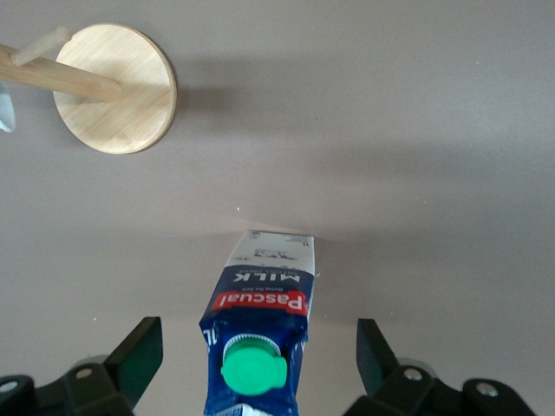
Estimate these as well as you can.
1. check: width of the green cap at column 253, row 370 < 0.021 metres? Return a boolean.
False
